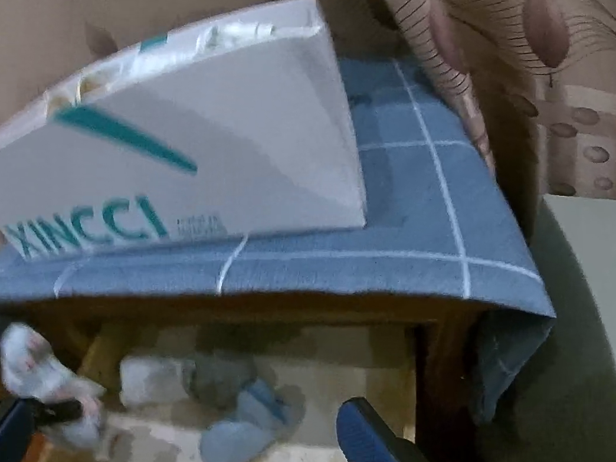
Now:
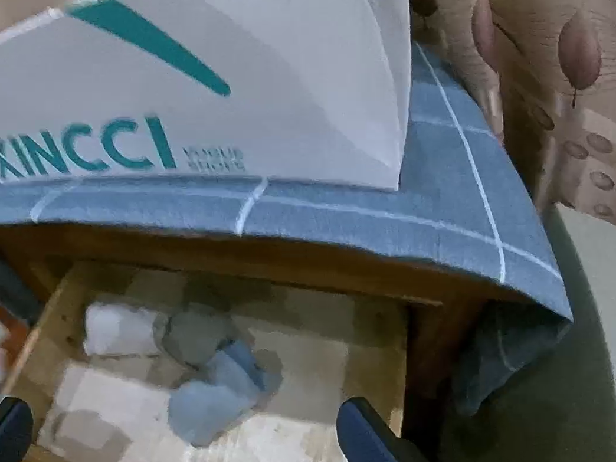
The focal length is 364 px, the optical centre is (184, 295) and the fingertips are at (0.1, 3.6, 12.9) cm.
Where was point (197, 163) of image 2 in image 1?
[186, 230]
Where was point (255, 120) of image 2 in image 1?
[224, 189]
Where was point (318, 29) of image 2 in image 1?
[257, 101]
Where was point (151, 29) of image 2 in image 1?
[124, 125]
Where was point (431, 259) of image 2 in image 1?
[388, 289]
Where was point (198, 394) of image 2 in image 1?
[226, 432]
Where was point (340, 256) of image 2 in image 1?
[313, 298]
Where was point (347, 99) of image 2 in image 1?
[297, 156]
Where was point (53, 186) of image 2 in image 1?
[70, 261]
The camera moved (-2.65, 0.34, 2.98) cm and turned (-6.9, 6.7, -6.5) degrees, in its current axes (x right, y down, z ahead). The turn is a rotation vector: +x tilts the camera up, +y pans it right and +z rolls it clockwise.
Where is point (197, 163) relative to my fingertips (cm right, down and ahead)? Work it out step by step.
Match in image 1: (186, 230)
Lens distortion: small
Without the rotation = (186, 230) rotated by (6.9, -6.7, 6.5) degrees = (153, 181)
Shift in x = 153 - 197 = -44 px
Pixels from centre = 153 - 184 = -31 px
Depth = (focal length * move right - pixels from centre * move ahead) / shift = (364 * (-2.65) - (-31) * 2.98) / (-44) = (-964.6 - (-92.38)) / (-44) = -872.22 / (-44) = 19.8 cm
Right of the camera ~ 0.7 cm
Down from the camera ~ -7.5 cm
Offset = (right, down, depth) - fingertips = (0.7, -7.5, 19.8) - (0.1, 3.6, 12.9) = (0.6, -11.1, 6.9) cm
Between the fingers? no
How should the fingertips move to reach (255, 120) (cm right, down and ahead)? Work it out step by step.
Match in image 1: (224, 189)
Lens distortion: too large to triangulate
Estimated depth ~ 15.8 cm
Right of the camera ~ 3.4 cm
Down from the camera ~ -8.4 cm
Offset = (right, down, depth) - fingertips = (3.4, -8.4, 15.8) - (0.1, 3.6, 12.9) = (3.3, -12.0, 2.9) cm
Between the fingers? no
